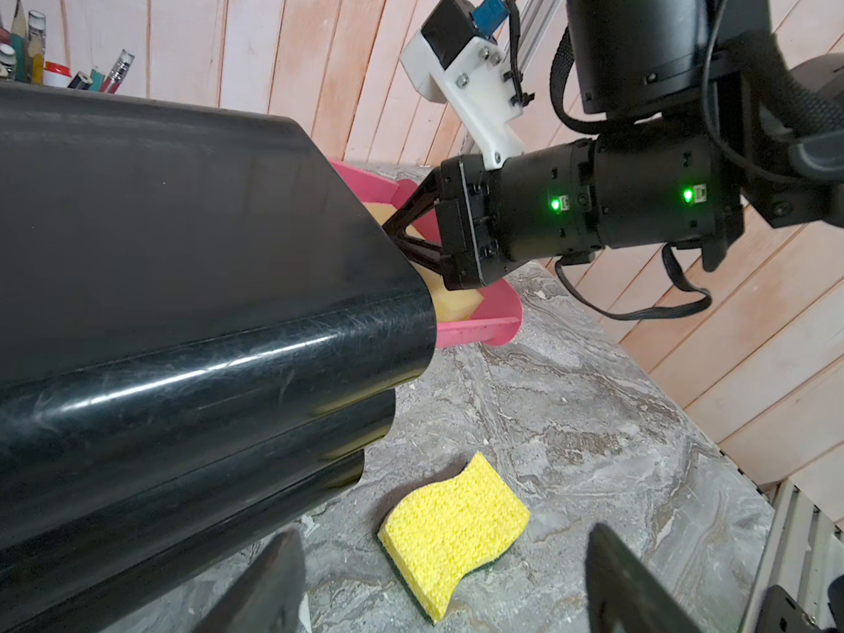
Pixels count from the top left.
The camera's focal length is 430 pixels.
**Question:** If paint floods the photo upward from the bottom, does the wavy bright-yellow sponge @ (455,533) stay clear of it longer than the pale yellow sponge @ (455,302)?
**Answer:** No.

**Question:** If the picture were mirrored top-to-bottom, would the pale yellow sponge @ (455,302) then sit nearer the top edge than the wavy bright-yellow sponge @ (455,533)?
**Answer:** No.

